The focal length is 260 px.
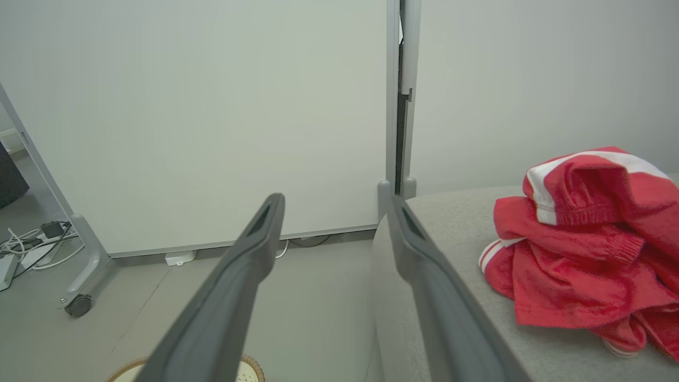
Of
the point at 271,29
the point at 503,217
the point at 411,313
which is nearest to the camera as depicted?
the point at 503,217

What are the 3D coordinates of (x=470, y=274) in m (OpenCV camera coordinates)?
(0.163, 0.106, 0.313)

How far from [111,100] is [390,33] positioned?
70.6 centimetres

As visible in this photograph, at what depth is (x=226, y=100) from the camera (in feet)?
2.124

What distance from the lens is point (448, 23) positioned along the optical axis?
597mm

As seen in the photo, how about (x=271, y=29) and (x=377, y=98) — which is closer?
(x=271, y=29)

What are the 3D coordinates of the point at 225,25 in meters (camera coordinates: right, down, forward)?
(-0.253, -0.365, 0.570)

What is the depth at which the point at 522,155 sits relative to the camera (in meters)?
0.778

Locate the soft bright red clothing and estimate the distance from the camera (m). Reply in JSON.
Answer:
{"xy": [578, 255], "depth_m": 0.216}

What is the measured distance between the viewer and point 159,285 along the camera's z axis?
0.815 metres

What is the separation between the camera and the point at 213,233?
0.841m

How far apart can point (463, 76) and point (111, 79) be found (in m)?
0.873

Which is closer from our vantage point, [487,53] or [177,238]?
[487,53]

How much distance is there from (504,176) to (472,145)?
0.172 meters

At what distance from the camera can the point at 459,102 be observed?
0.691 metres

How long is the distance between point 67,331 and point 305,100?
36.71 inches

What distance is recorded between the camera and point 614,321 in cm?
19.5

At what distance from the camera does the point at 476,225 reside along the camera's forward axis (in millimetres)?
386
